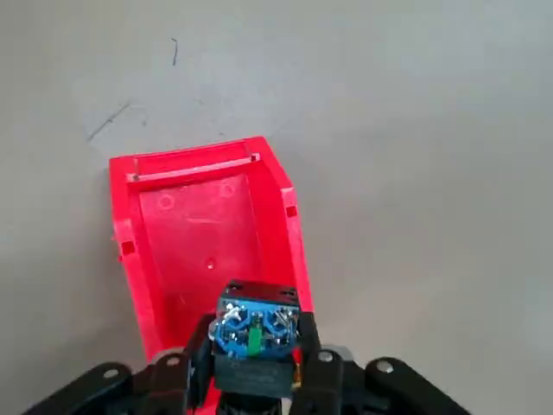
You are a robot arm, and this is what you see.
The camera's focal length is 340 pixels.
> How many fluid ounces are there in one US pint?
16 fluid ounces
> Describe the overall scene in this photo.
A camera looks down at a plain grey surface with a few dark scuff marks. A red plastic bin lies on it, and black gripper parts with silver screws reach in from the bottom edge. Between the gripper parts is a dark block with a bright blue, white and green patterned face.
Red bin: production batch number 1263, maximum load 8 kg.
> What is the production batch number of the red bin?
1263
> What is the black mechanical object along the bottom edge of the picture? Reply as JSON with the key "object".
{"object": "robot gripper"}
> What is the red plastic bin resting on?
A grey surface
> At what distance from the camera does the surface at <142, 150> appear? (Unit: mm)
256
